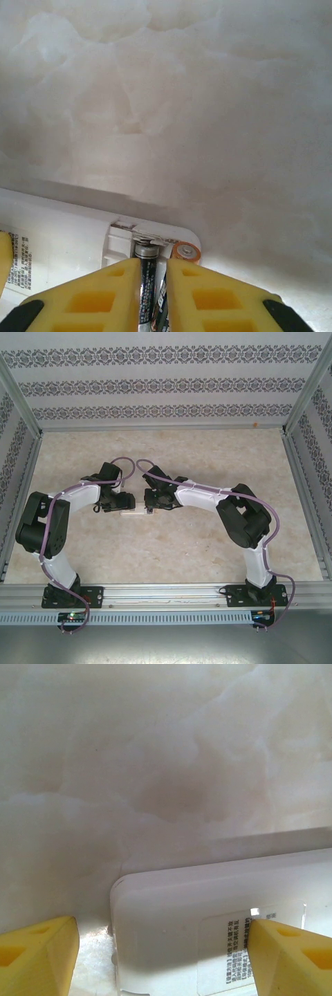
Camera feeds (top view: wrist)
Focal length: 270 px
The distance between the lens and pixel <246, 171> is 0.11 m.
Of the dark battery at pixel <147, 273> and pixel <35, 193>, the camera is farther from pixel <35, 193>.
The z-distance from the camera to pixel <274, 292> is 0.11 m.
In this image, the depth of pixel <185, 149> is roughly 0.11 m.
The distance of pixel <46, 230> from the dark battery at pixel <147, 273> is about 0.05 m.
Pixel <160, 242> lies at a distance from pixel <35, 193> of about 0.07 m.
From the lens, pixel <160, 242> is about 0.11 m away.
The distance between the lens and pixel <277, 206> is 0.10 m.
